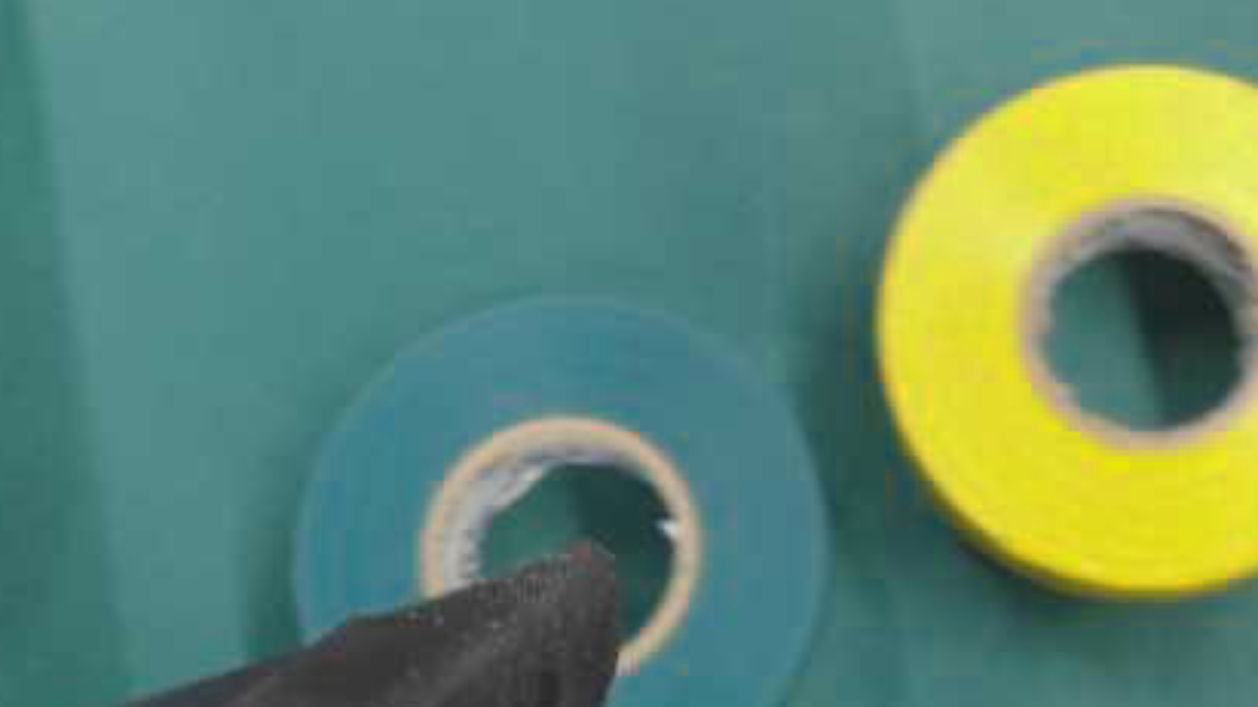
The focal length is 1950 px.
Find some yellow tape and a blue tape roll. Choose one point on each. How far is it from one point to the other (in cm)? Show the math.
Yellow tape: pixel (1167, 160), depth ~ 27.1 cm
Blue tape roll: pixel (500, 368), depth ~ 26.8 cm
Offset in the image plane ~ 9.7 cm
Depth offset = 27.1 - 26.8 = 0.3 cm
Straight-line distance = sqrt(offset in the image plane**2 + depth offset**2) = sqrt(9.7**2 + 0.3**2) = 9.7 cm
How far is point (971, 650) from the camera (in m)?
0.28
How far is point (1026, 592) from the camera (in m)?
0.28
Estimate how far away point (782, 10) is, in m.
0.29
